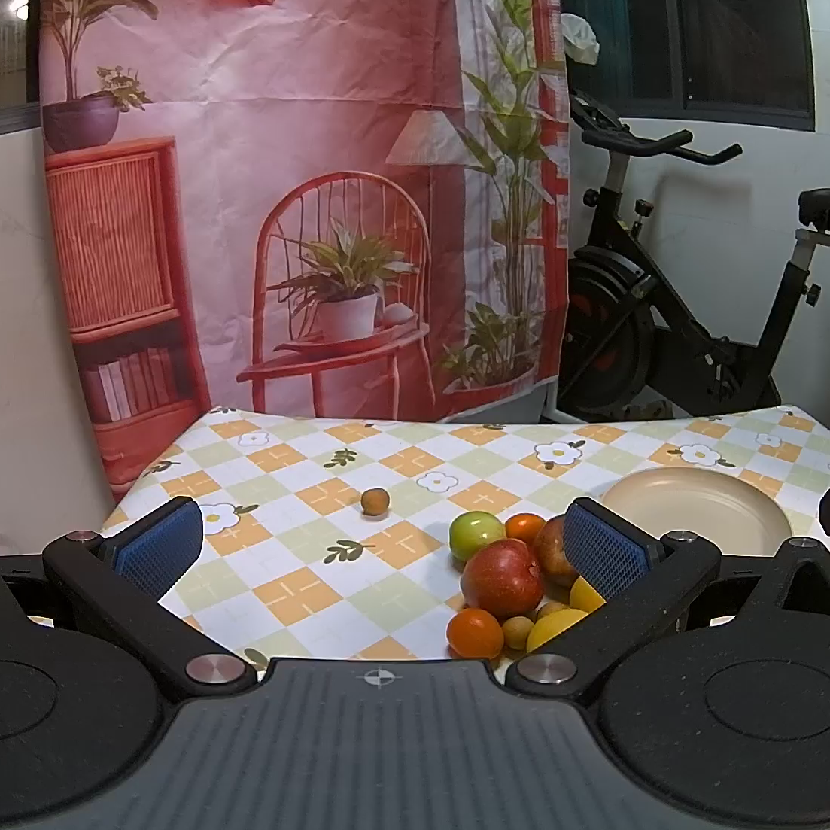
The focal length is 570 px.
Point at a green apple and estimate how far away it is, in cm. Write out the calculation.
Pixel: (473, 528)
Opposite edges: (449, 546), (496, 518)
Size in pixels = sqrt((496 - 449)**2 + (546 - 518)**2) = 55 px
Real size ~ 4.6 cm
Distance = focal length * real size / size in pixels = 570 * 4.6 / 55 = 47.7 cm
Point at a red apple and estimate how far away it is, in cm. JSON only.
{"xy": [503, 579], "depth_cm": 37.6}
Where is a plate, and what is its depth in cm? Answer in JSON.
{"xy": [724, 508], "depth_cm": 48.2}
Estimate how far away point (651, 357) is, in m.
1.47
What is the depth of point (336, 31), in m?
0.92
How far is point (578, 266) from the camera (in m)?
1.55
